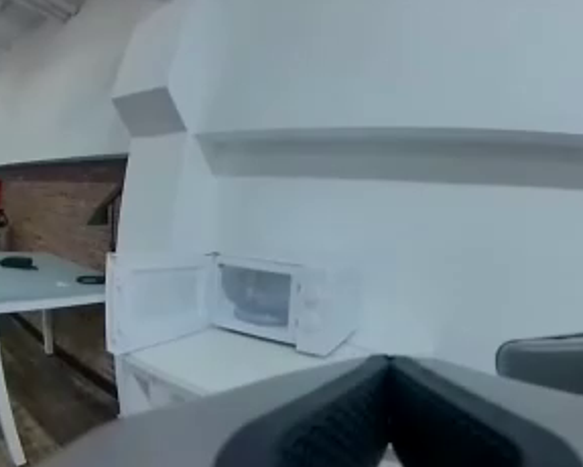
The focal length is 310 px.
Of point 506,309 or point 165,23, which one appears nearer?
point 506,309

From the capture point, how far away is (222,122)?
4.117 feet

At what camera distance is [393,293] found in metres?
1.064

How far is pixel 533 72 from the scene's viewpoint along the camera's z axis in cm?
70.3

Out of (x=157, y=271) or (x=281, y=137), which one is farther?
(x=281, y=137)

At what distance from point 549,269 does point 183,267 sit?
3.934 ft

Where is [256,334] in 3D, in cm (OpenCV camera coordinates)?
(-11.5, 31.1, 97.6)

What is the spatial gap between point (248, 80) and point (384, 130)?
0.615 meters

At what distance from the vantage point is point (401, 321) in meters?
1.045

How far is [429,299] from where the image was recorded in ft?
3.288

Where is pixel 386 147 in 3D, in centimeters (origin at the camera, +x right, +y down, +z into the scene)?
(35.2, -33.2, 109.9)

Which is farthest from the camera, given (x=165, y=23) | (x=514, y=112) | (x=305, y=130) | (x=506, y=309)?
(x=165, y=23)

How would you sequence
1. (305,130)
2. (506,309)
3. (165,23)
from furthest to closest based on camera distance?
(165,23) > (305,130) > (506,309)

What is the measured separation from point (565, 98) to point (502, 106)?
0.226 meters

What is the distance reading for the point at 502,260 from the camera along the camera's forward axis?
2.912 feet

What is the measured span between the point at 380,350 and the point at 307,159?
80.3 cm

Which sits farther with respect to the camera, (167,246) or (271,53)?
(167,246)

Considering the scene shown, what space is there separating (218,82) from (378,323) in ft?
3.919

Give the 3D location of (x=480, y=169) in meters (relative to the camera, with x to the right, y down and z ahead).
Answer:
(0.665, -0.229, 0.934)

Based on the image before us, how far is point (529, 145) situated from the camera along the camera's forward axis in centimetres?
83.8

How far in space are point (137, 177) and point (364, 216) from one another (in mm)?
1066

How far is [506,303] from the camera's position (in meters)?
0.874

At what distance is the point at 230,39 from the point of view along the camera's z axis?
128.6cm
